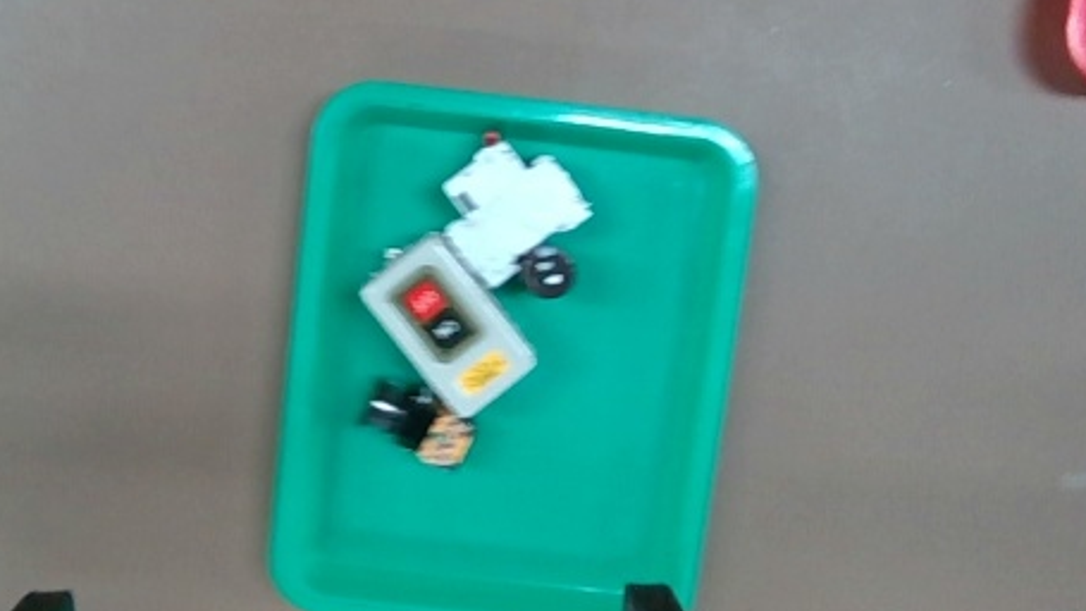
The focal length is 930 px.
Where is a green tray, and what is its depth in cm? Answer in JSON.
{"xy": [578, 497], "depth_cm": 58.9}
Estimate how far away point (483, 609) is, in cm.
57.7
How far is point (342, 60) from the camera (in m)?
0.56
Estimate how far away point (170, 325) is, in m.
0.58
